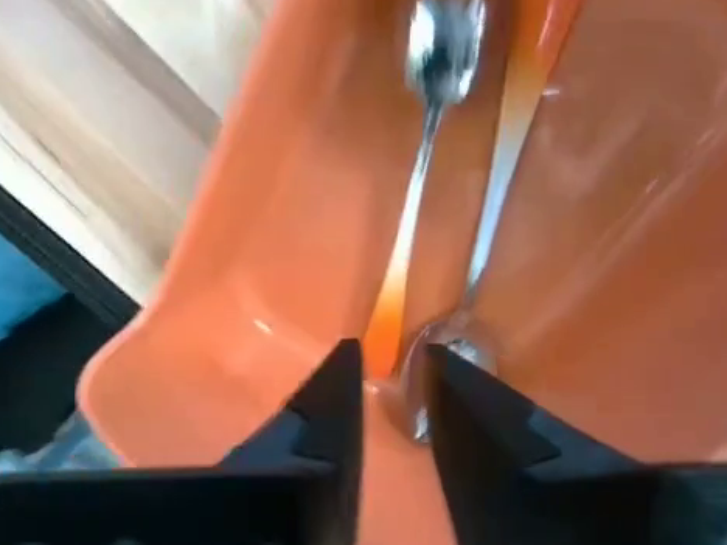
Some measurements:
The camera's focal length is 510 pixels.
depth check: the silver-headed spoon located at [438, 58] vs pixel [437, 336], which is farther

Pixel [437, 336] is more distant.

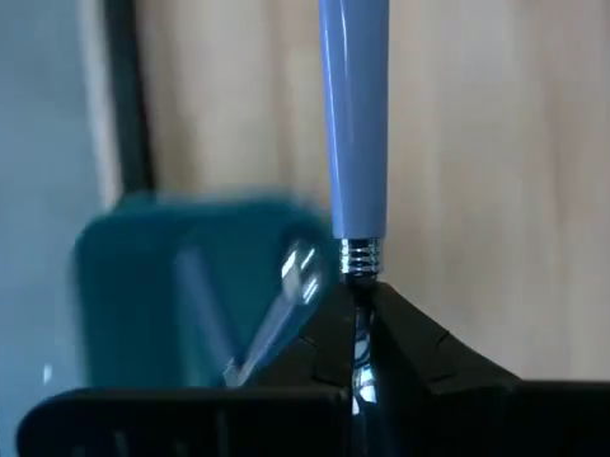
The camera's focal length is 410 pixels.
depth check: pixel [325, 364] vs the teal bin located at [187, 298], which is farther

The teal bin located at [187, 298] is more distant.

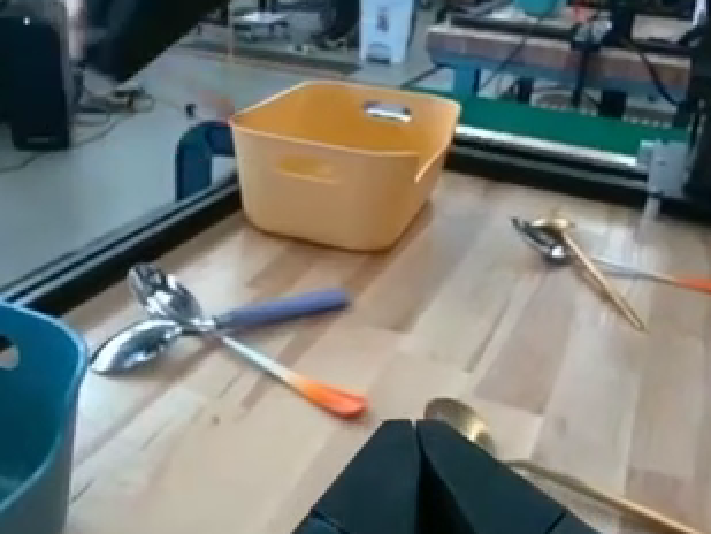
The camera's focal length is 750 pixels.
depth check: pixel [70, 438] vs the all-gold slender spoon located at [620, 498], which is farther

The all-gold slender spoon located at [620, 498] is more distant.

